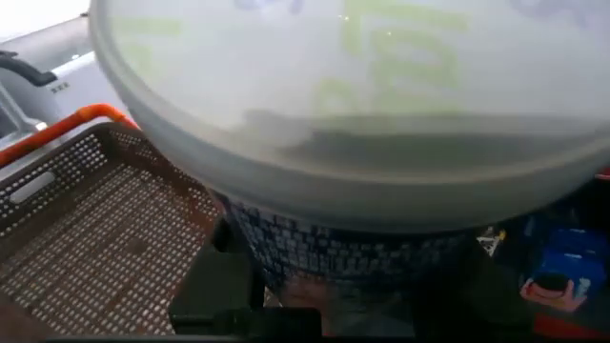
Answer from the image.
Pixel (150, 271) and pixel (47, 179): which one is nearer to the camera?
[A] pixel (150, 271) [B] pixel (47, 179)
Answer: A
